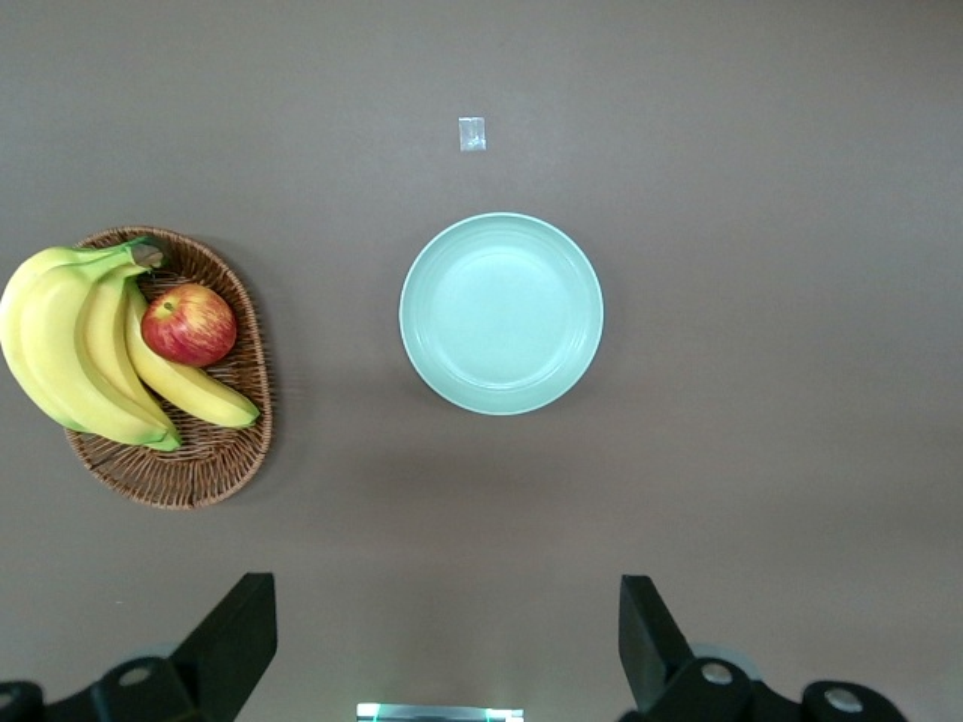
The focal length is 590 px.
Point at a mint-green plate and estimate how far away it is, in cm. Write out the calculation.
Pixel: (500, 315)
Edge pixels: (399, 313), (602, 313)
Span in the image = 602 − 399 = 203 px
Actual span ≈ 19.8 cm
Depth = focal length × actual span ÷ span in the image = 590 × 19.8 ÷ 203 = 57.5 cm
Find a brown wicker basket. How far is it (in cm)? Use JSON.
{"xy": [218, 459], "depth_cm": 60.3}
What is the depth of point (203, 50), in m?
0.534
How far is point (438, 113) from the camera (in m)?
0.550
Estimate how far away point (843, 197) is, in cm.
57.6
